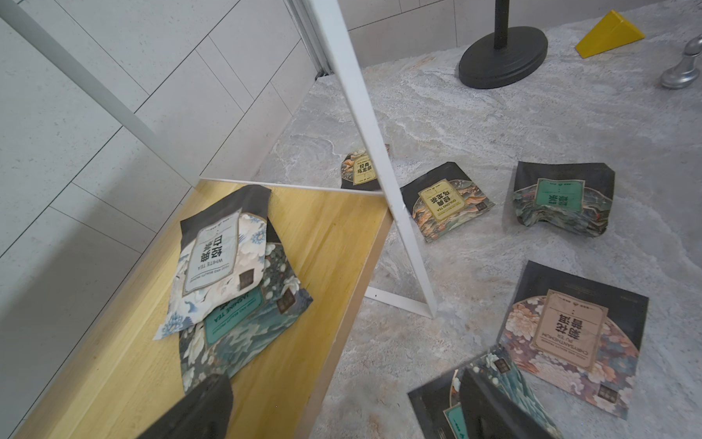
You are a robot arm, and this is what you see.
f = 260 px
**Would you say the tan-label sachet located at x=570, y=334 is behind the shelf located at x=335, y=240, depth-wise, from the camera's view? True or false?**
true

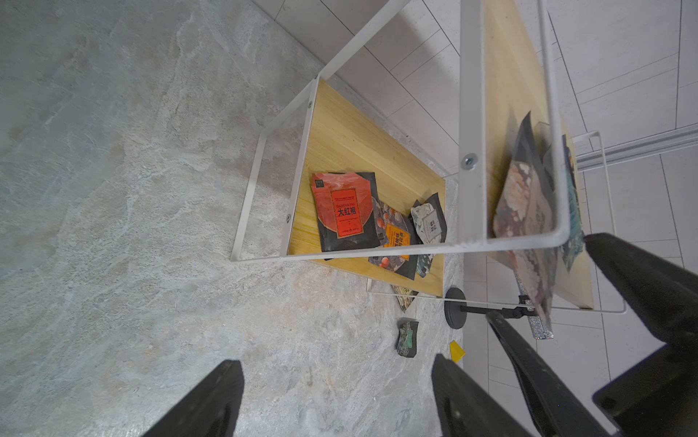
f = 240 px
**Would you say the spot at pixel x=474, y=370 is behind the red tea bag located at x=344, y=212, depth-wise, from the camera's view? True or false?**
true

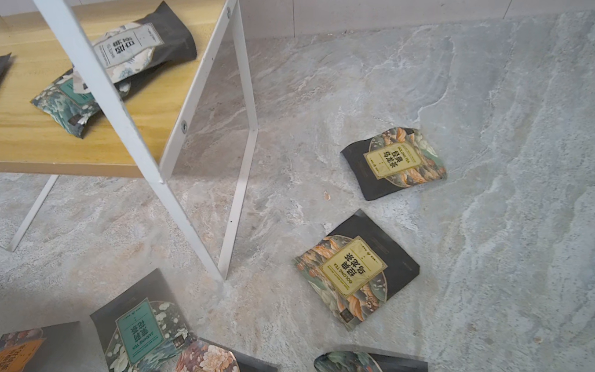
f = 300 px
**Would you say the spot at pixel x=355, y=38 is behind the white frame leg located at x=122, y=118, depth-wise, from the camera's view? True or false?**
true

